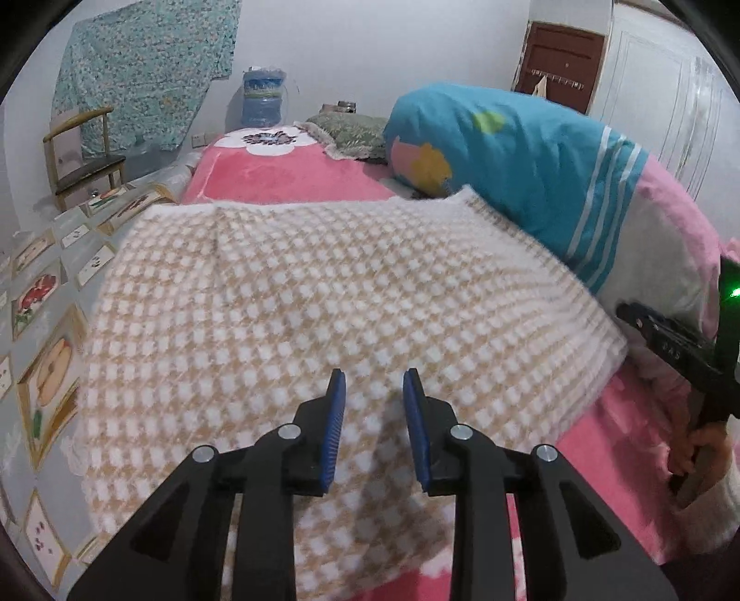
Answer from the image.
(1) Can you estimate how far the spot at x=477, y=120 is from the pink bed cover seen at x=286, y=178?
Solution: Roughly 285 mm.
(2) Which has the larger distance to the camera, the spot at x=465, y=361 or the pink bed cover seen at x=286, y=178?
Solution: The pink bed cover seen at x=286, y=178.
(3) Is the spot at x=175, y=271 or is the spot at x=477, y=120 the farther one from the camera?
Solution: The spot at x=477, y=120.
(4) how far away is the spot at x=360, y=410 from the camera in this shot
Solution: Roughly 120 mm.
